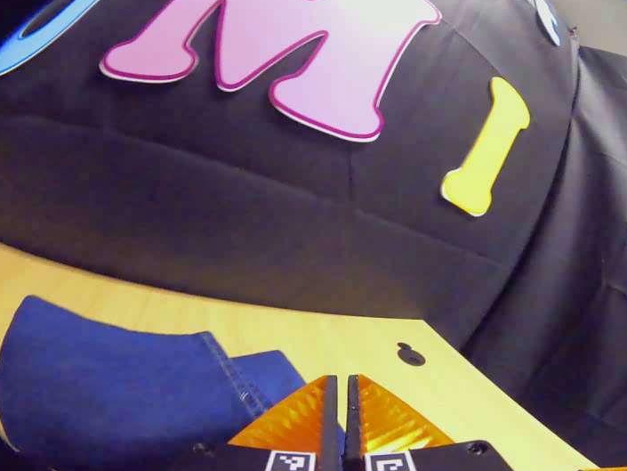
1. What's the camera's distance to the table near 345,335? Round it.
~46cm
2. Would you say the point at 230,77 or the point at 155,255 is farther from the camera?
the point at 155,255
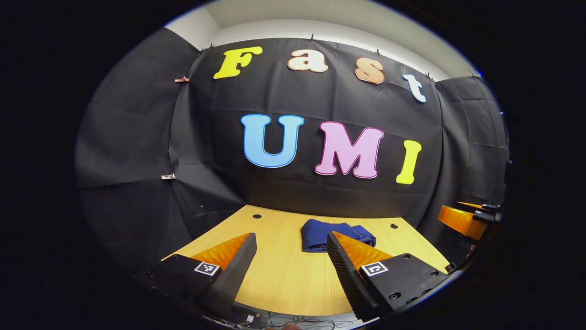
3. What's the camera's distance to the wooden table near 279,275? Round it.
~38cm
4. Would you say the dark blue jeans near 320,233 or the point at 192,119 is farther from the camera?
the point at 192,119
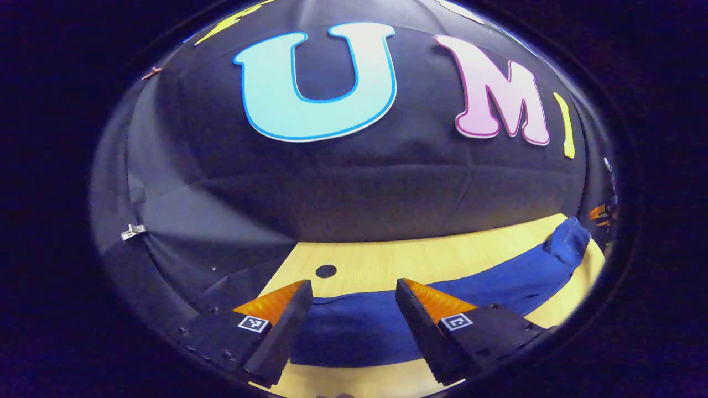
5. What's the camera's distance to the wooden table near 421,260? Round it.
~39cm
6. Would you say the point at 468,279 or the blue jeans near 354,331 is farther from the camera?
the point at 468,279
